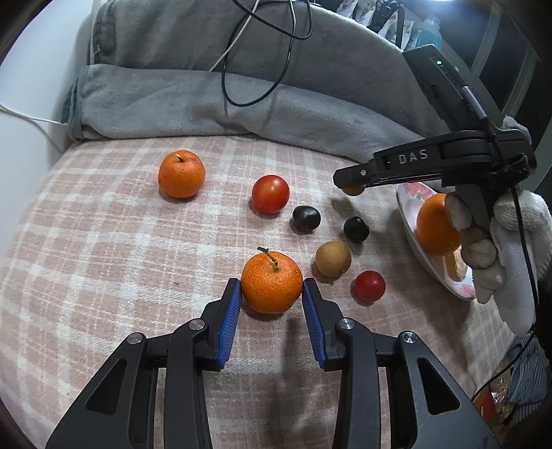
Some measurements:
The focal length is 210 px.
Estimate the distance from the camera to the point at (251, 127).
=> 235 mm
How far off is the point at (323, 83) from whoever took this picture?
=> 240 mm
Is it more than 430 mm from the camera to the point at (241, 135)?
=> No
